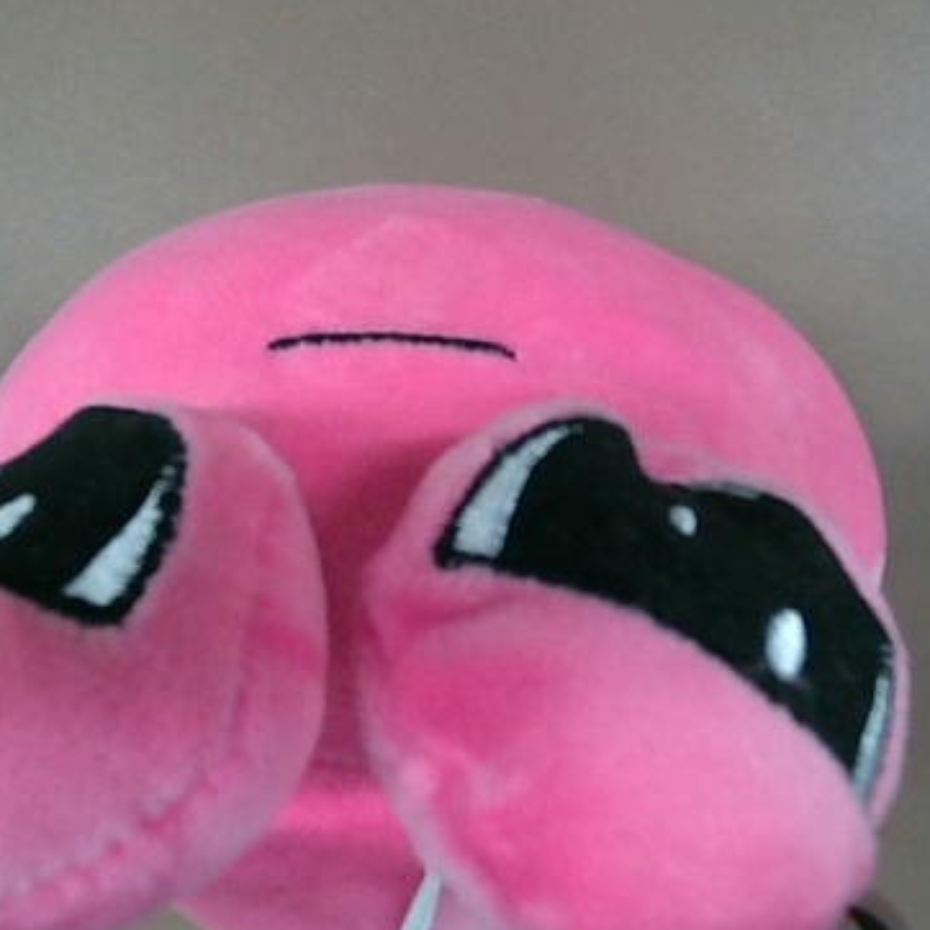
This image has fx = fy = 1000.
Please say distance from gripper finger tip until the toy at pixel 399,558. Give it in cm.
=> 6
